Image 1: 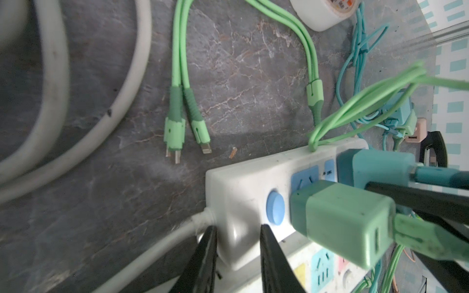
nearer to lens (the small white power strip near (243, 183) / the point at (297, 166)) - The small white power strip near (243, 183).
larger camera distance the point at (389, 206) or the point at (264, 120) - The point at (264, 120).
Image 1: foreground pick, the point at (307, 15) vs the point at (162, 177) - The point at (162, 177).
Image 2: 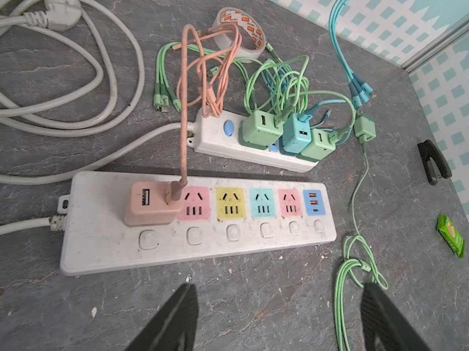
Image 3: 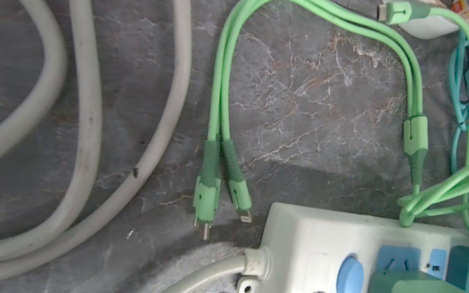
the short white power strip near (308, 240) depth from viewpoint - 114 mm.
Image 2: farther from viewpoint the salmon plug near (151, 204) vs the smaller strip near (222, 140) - The smaller strip.
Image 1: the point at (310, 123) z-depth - 169 mm.
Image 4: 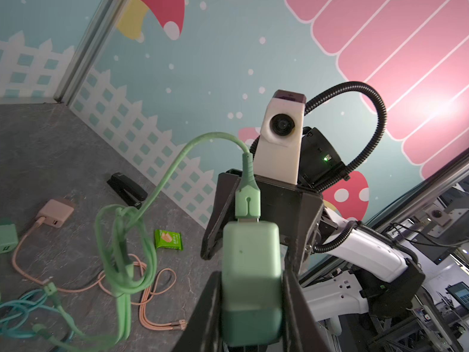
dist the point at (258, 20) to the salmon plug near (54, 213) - 624 mm.
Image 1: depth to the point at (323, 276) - 137 mm.
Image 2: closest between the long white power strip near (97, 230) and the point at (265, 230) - The long white power strip near (97, 230).
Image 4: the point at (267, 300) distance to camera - 83 mm.
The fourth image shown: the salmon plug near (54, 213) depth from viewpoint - 399 mm.
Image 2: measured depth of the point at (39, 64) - 298 mm.
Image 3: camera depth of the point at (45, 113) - 99 mm.
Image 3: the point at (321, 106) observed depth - 147 mm.
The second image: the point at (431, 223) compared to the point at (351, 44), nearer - The point at (431, 223).
